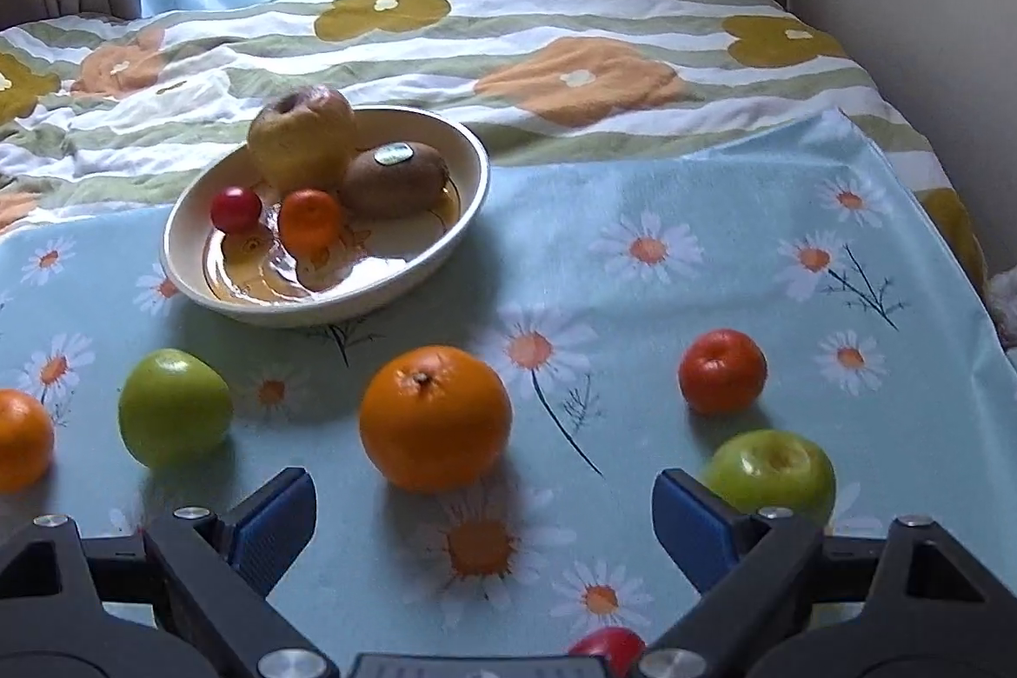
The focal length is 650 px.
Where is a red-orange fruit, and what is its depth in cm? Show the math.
Position in the image: (721, 371)
Opposite edges: (714, 329), (731, 414)
Span in the image = √((731 - 714)² + (414 - 329)²) = 87 px
True span ≈ 3.7 cm
Depth = focal length · true span / span in the image = 650 · 3.7 / 87 = 27.6 cm
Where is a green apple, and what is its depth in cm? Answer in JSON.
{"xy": [174, 408], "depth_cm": 25.5}
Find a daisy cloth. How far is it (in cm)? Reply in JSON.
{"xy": [646, 278], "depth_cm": 33.7}
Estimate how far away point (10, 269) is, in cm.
41.3
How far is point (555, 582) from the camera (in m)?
0.231
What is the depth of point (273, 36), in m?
1.072
